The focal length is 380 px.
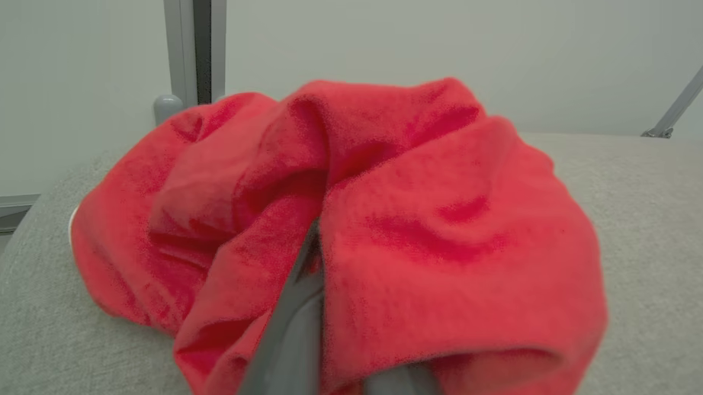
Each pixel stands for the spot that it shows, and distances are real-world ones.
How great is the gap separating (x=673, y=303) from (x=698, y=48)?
96.4 centimetres

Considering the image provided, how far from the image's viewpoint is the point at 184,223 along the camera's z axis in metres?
0.120

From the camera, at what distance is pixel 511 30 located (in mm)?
628

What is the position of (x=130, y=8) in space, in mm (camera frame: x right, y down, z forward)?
(-256, -218, 424)

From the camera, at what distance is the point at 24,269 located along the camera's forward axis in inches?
7.17

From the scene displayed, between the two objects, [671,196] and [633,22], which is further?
[633,22]

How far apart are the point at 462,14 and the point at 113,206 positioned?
1.912 ft

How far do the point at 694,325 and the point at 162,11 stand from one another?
1.819 feet

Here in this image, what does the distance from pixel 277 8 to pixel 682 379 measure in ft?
1.696

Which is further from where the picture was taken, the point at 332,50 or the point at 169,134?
the point at 332,50

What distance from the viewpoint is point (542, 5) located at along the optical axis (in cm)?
61.8

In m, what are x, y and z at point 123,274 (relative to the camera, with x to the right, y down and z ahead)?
(-0.087, 0.029, 0.138)

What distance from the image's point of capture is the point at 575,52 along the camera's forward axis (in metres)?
0.709

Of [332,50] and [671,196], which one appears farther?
[332,50]

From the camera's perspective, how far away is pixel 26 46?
40.6 centimetres

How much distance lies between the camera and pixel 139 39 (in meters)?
0.447

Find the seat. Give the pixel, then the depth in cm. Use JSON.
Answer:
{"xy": [697, 317], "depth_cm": 19.1}

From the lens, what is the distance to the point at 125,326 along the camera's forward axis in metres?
0.152
